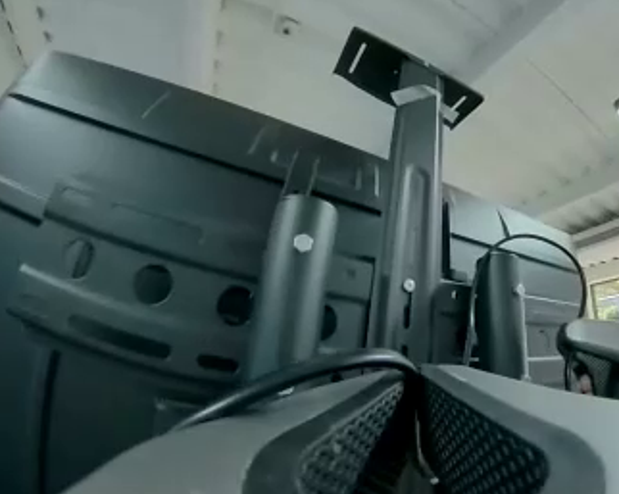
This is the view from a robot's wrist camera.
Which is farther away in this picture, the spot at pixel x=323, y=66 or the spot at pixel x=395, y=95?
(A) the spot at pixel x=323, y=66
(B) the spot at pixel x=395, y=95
A
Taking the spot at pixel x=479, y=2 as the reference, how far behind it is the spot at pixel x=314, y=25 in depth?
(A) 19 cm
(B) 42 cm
B
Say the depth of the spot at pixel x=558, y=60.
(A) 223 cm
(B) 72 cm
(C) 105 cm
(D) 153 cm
C
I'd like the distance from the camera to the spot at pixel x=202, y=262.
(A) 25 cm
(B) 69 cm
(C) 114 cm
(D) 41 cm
A
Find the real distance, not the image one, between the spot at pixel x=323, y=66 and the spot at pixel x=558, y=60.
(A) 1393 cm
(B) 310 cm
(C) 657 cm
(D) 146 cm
D
